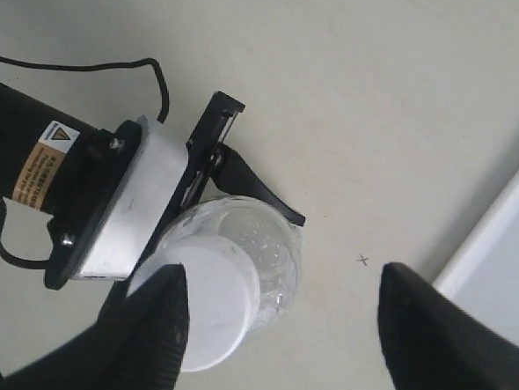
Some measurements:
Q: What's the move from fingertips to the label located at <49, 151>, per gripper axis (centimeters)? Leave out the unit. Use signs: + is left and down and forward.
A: [11.5, -1.0, 11.0]
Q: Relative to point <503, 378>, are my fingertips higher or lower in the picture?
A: higher
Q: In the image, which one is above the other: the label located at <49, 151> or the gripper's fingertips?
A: the label located at <49, 151>
